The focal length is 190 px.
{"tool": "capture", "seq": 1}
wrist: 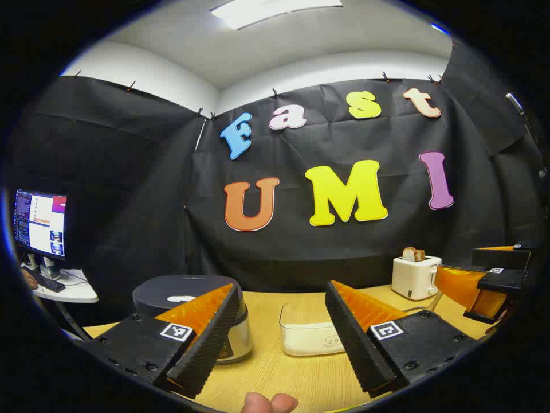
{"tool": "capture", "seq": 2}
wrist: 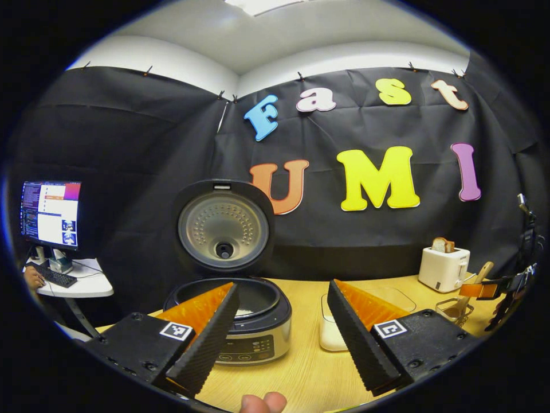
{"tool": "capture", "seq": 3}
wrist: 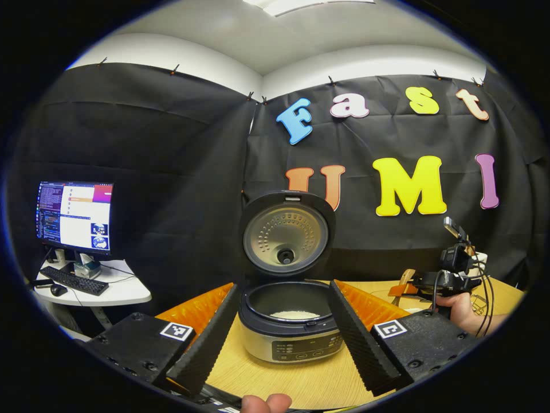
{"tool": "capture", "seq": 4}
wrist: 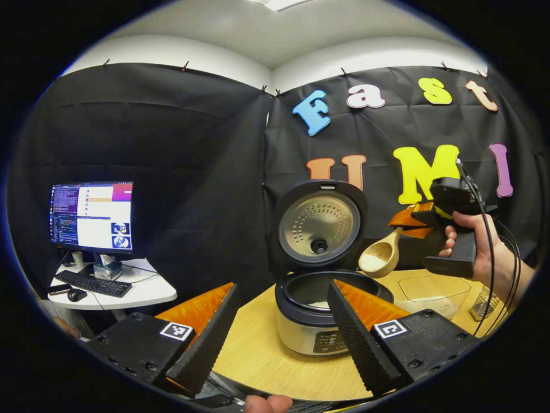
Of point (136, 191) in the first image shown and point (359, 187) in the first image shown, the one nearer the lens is point (359, 187) in the first image shown.
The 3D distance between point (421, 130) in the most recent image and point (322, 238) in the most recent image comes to 726 mm.
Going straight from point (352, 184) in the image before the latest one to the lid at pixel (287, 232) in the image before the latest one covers 525 mm.
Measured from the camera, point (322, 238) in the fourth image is 401 mm away.
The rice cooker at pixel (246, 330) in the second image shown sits 179 mm from the camera.
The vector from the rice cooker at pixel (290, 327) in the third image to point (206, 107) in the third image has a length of 1165 mm.
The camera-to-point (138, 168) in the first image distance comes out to 788 mm.
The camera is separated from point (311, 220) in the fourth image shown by 383 mm.
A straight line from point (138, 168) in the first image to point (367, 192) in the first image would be 1148 mm long.
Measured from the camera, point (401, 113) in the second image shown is 561 mm away.
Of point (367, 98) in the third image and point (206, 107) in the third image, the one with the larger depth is point (206, 107) in the third image.
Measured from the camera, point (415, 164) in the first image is 565 mm away.
